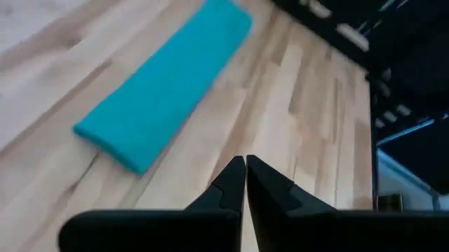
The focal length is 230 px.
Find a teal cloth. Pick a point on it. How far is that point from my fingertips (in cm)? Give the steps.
Where the fingertips would meet: at (247, 167), depth ≈ 11.0 cm
Teal cloth: at (131, 124), depth ≈ 28.9 cm
Ahead = object depth − fingertip depth = 28.9 − 11.0 = 17.9 cm
Right of the fingertips ≈ -13.1 cm
Down from the fingertips ≈ -2.3 cm
Total distance = √(ahead² + right² + down²) = √(17.9² + (-13.1)² + (-2.3)²) = 22.3 cm
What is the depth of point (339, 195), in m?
0.416
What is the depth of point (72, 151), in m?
0.271
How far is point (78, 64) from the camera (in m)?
0.324
